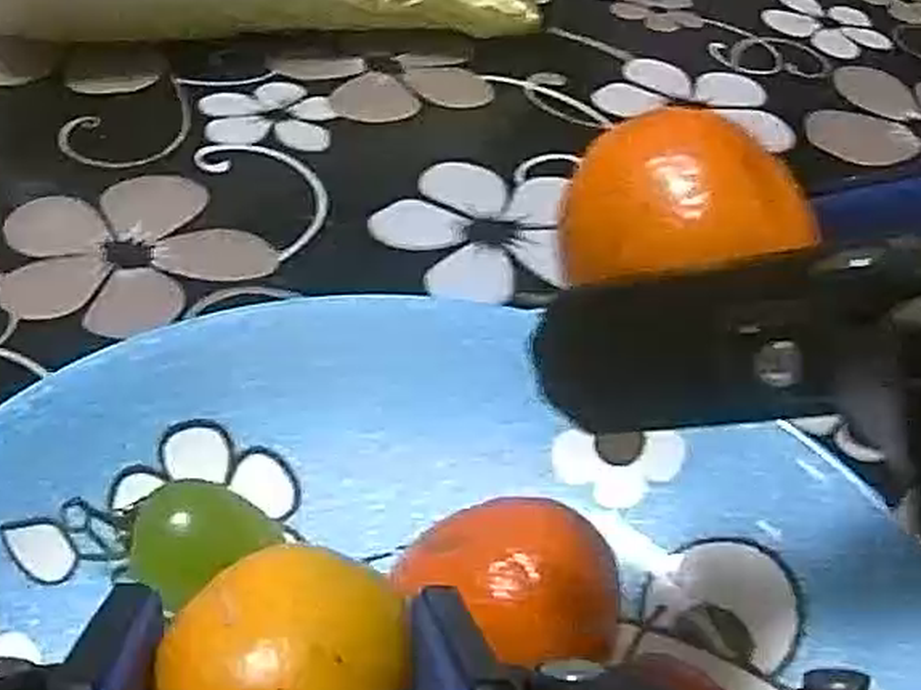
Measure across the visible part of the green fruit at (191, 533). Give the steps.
True size: about 2.4 cm
Opposite edges: (131, 573), (244, 499)
Apparent size = sqrt((244 - 131)^2 + (573 - 499)^2) = 135 px
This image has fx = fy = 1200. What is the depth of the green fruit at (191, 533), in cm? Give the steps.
Depth = focal length * true size / apparent size = 1200 * 2.4 / 135 = 21.3 cm
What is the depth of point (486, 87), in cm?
39.0
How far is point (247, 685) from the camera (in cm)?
12.9
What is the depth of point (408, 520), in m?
0.241
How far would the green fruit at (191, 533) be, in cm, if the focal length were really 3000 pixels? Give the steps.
Depth = focal length * true size / apparent size = 3000 * 2.4 / 135 = 53.3 cm
